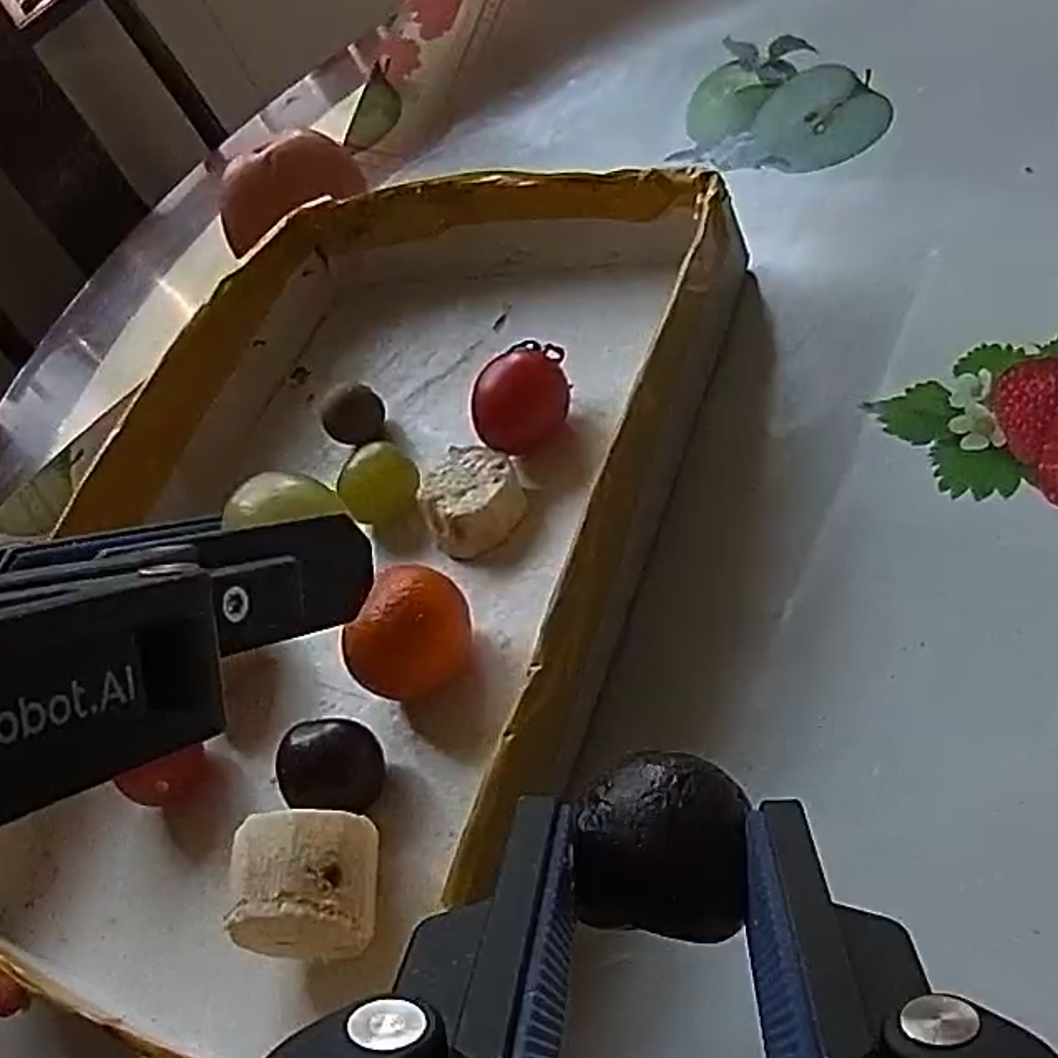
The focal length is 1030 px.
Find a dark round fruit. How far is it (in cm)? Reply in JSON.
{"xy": [663, 844], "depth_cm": 11.8}
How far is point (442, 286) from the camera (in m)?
0.39
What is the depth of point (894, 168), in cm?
34.6
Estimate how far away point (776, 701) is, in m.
0.24
